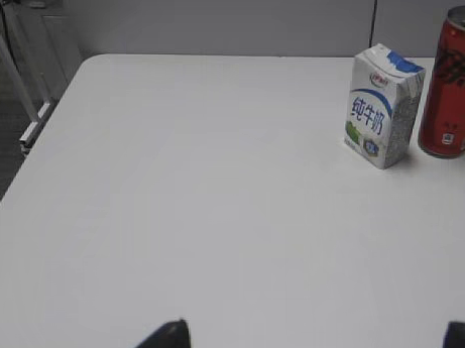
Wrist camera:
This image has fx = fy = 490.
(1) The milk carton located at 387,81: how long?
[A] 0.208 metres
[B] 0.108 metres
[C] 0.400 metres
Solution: [B] 0.108 metres
